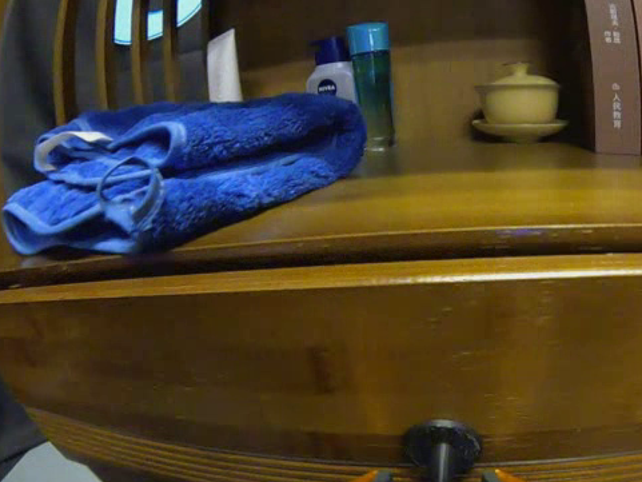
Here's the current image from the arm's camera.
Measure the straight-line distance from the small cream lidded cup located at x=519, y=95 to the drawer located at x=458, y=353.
I'd say 29.9 centimeters.

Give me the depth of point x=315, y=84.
It's roughly 42.0 centimeters from the lens.

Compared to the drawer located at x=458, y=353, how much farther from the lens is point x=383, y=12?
30.1 centimeters farther.

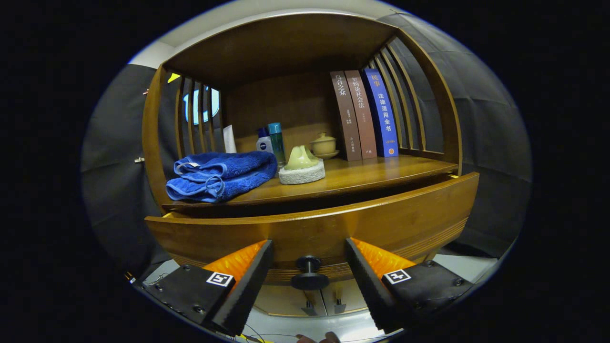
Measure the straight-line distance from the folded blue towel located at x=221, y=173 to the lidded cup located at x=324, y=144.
I'd say 28.4 centimeters.

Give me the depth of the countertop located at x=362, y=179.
It's roughly 19.9 centimeters from the lens.

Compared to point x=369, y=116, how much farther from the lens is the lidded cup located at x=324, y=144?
8.8 centimeters farther.

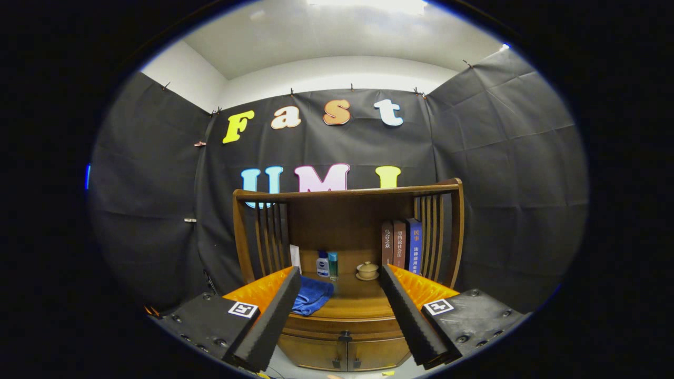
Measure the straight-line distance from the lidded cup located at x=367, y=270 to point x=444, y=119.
I'd say 122.9 centimeters.

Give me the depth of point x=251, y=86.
It's roughly 123.9 centimeters from the lens.

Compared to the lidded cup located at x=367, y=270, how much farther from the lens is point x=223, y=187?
48.0 centimeters farther.

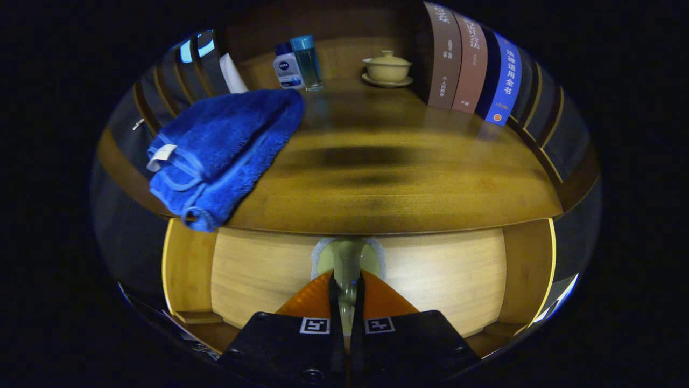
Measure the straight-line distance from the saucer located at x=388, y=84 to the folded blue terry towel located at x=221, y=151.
I'd say 25.7 centimeters.

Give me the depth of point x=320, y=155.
It's roughly 15.3 centimeters from the lens.

